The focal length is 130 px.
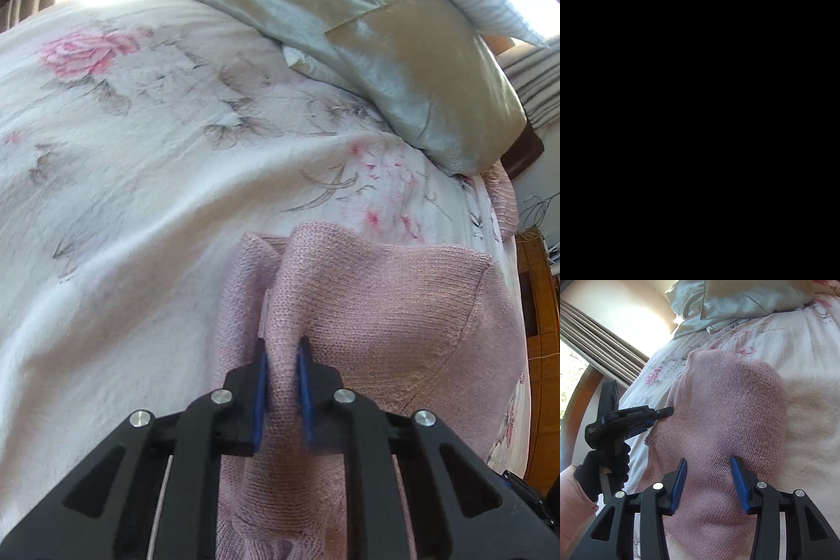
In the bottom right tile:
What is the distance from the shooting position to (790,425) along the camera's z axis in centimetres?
13.7

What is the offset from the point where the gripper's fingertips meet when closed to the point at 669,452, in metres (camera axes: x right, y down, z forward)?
(-0.056, 0.004, 0.063)

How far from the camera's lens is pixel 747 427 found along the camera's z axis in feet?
0.349

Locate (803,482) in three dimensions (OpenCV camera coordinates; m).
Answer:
(0.114, 0.069, 0.102)

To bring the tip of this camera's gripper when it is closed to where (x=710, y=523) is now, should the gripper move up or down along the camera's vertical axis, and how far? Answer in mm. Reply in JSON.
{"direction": "down", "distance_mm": 66}

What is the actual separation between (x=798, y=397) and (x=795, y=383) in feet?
0.081

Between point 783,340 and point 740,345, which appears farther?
point 740,345

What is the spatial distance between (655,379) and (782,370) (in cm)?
42.1

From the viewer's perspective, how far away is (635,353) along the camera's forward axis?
39.99 inches

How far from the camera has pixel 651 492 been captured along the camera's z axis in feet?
0.226

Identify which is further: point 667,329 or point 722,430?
point 667,329

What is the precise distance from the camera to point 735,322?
383 mm

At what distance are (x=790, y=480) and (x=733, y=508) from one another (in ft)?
0.244

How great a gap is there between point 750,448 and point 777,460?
2.9cm

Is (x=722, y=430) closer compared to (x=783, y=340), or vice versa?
(x=722, y=430)

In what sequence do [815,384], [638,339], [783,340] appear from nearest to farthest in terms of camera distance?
[815,384], [783,340], [638,339]

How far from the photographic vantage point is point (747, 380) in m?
0.108

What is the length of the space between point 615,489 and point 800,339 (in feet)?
1.465

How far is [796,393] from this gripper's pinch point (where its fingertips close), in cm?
14.9

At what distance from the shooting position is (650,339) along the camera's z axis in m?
1.140

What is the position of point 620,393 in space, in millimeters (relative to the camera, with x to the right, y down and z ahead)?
(-743, -255, 1062)

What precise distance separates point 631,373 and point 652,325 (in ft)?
2.122

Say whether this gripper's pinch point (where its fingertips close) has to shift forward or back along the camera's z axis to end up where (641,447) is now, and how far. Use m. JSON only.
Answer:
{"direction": "forward", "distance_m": 0.196}

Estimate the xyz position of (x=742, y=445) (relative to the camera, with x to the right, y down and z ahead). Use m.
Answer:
(0.036, 0.021, 0.108)

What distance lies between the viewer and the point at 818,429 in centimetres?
11.0

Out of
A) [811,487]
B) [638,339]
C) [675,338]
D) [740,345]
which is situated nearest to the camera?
[811,487]

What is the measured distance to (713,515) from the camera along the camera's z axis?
0.108 m
